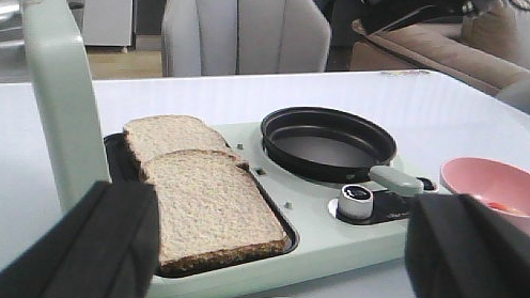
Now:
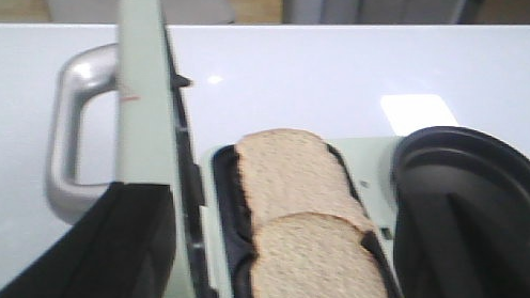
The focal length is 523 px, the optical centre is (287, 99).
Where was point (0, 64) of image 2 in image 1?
out of view
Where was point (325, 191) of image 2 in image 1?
[205, 146]
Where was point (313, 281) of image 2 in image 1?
[197, 191]
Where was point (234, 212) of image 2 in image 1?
[125, 167]
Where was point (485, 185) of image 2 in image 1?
[339, 144]
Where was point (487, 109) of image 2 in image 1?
hidden
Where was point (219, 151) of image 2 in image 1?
[108, 137]
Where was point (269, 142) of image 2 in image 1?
[154, 122]
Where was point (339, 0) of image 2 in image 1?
hidden
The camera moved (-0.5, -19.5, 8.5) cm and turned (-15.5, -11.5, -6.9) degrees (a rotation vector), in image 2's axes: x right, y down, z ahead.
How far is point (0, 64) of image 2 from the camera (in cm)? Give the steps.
In image 1: out of view, so can't triangulate
Depth: about 68.1 cm
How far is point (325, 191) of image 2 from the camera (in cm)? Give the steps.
In image 1: (205, 146)
Lens distortion: small
Without the rotation = (205, 146) rotated by (15.5, 11.5, 6.9) degrees = (314, 0)
Shift in y = 0 - 191 = -191 px
Pixels from centre = 0 - 99 = -99 px
Depth = (focal length * move down - pixels from centre * move ahead) / shift = (523 * (-19.5) - (-99) * 8.5) / (-191) = (-10198.5 - (-841.5)) / (-191) = -9357 / (-191) = 49.0 cm
